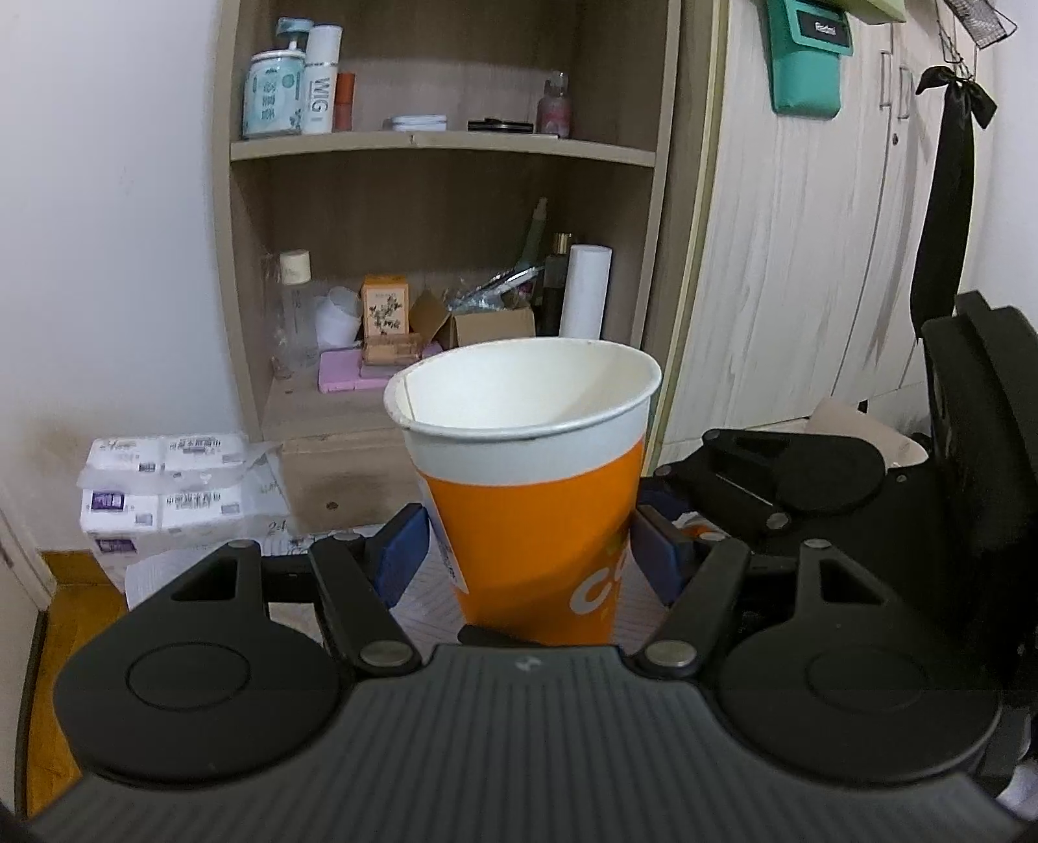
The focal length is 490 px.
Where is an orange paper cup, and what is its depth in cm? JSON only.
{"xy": [524, 437], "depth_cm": 11.3}
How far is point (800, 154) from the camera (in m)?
0.488
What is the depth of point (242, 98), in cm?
35.1
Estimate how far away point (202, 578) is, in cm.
7.0
